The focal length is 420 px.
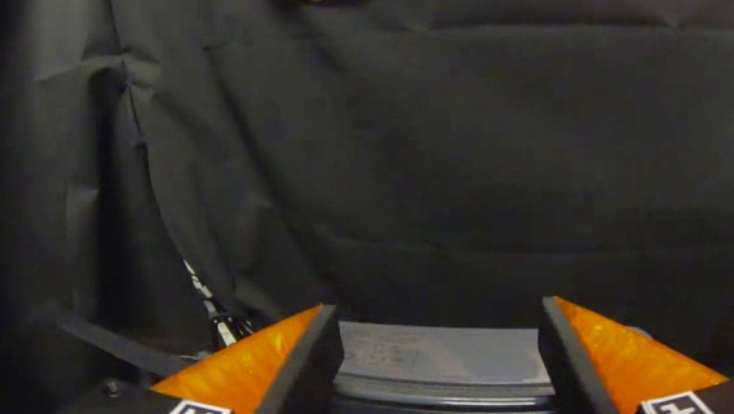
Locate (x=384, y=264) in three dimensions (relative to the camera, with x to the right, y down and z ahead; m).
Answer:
(0.028, 0.117, 0.732)

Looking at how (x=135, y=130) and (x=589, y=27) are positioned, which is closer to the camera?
(x=589, y=27)

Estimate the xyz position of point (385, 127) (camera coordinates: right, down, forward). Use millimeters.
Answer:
(26, -132, 599)

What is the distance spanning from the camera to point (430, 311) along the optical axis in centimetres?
75.3

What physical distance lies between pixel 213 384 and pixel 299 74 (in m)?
0.58

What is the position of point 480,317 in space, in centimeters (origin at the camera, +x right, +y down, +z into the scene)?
(19.6, 23.9, 72.3)

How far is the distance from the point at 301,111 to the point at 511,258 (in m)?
0.42

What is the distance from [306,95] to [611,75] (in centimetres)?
44.7

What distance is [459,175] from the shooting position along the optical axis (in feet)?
1.95

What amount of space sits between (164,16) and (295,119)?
0.32 m

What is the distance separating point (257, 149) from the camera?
712mm

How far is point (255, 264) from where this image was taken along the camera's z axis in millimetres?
818

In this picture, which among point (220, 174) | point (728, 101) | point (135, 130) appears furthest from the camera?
point (220, 174)

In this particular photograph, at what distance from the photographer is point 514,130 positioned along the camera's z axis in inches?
20.93

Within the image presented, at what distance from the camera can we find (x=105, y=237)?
59.5cm

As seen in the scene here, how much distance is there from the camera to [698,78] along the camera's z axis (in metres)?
0.40

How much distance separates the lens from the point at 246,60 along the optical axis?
0.63 metres

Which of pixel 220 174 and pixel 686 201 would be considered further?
pixel 220 174

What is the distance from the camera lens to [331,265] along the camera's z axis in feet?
2.57

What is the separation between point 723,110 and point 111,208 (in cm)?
95.9

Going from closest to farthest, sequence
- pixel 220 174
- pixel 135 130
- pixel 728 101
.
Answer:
pixel 728 101 < pixel 135 130 < pixel 220 174

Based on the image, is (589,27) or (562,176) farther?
(562,176)

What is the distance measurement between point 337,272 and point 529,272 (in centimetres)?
34.7
